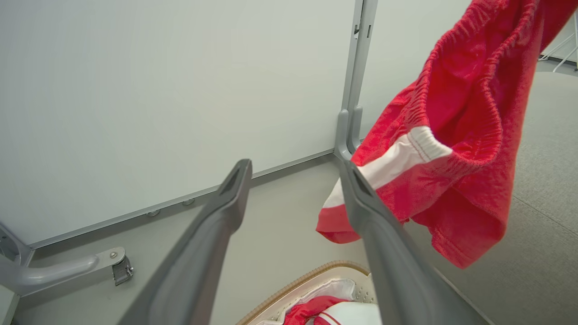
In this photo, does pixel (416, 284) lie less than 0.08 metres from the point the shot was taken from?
yes
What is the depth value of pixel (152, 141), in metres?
Pixel (152, 141) sits about 0.557 metres away.
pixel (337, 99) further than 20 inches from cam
yes
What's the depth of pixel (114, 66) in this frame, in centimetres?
I'd say 44.0 centimetres.
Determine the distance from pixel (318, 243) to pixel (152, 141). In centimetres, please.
I get 53.4 centimetres.
